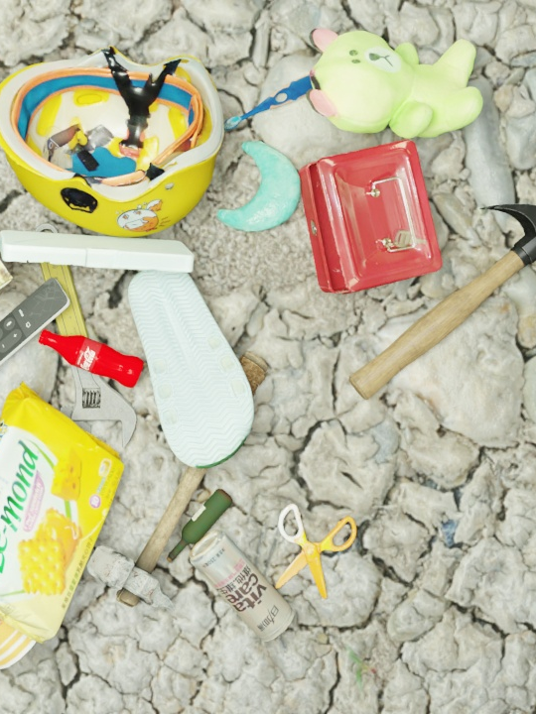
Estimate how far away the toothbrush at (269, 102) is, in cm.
104.9
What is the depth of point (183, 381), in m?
0.984
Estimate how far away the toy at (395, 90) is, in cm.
101.6
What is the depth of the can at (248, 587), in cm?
107.6
